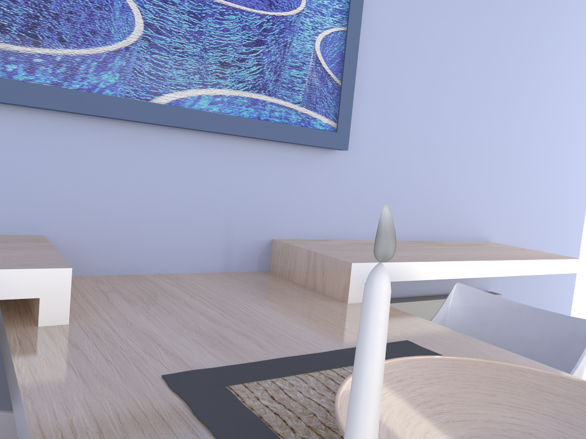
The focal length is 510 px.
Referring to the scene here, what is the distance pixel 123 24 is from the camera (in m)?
1.43

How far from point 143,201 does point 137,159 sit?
0.13 meters

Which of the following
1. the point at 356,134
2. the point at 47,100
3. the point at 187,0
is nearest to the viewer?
the point at 47,100

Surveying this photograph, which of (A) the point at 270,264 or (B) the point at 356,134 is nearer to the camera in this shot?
(A) the point at 270,264

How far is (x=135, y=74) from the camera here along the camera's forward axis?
1.47m

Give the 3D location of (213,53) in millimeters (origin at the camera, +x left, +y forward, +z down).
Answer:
(250, 1588, -520)

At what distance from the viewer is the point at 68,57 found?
1.37m

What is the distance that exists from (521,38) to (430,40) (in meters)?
0.65

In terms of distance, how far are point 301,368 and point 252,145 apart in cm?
101

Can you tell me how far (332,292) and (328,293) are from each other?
0.02 meters

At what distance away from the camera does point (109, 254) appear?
1.56 m

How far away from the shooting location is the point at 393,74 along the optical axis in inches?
82.4

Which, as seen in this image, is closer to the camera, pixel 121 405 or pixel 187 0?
pixel 121 405

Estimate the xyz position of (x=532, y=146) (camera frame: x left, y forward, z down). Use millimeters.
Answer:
(-1264, 2678, -388)

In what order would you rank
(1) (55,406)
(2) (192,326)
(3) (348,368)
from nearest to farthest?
(1) (55,406) < (3) (348,368) < (2) (192,326)

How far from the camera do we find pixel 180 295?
1.41m

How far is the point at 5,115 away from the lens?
1366 millimetres

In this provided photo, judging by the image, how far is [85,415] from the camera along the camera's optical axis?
0.71 metres

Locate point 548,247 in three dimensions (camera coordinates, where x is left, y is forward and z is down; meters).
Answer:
(-1.45, 2.88, 0.16)

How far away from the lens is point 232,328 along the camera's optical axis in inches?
45.7

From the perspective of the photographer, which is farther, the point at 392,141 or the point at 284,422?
the point at 392,141

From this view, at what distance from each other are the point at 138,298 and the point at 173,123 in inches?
21.4

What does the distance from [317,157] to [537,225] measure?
1.54m
